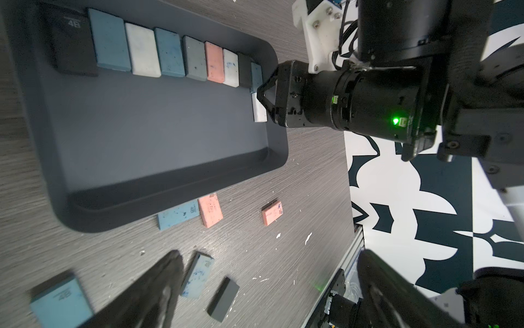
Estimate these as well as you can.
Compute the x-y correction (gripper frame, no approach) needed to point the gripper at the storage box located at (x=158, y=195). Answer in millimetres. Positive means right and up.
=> -117, -36
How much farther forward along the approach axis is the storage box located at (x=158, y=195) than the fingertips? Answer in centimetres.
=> 9.7
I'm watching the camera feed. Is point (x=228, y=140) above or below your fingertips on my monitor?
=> above
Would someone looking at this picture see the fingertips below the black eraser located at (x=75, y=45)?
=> yes
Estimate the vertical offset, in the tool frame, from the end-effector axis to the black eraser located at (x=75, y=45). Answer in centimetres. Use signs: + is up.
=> 9.8
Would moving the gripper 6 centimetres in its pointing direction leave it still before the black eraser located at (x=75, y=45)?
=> yes
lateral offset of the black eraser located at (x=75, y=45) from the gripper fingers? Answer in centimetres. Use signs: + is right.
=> -16.1
